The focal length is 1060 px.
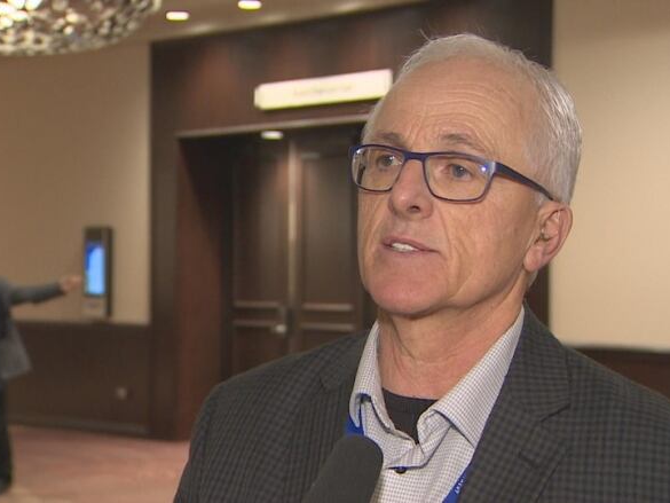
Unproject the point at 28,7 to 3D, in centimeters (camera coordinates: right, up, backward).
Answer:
(-198, 157, -682)

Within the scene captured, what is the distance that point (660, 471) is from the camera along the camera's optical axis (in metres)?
1.41

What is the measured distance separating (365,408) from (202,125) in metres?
8.03

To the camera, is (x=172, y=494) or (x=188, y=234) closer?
(x=172, y=494)

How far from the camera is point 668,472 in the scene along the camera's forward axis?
1405mm

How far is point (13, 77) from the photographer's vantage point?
35.8 ft

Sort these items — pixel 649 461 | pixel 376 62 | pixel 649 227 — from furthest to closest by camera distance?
pixel 376 62 → pixel 649 227 → pixel 649 461

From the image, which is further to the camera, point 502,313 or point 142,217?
point 142,217

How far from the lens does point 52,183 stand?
34.9 ft

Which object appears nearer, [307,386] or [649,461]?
[649,461]

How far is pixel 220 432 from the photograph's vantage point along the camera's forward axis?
1694 millimetres

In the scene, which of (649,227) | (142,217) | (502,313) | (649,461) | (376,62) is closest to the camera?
(649,461)

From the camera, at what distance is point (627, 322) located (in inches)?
285

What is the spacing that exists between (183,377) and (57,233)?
2112mm

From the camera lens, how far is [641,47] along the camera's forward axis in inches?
279

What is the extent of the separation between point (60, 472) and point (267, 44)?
3934mm

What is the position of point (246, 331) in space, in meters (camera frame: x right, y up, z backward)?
(-0.82, -0.74, -9.81)

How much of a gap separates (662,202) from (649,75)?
2.81 ft

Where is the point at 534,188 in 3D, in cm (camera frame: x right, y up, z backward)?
(31, 10, -162)

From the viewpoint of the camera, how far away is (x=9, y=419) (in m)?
10.8

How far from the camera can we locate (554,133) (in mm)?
1659

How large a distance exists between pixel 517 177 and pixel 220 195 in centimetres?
844

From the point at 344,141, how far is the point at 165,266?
6.96 feet
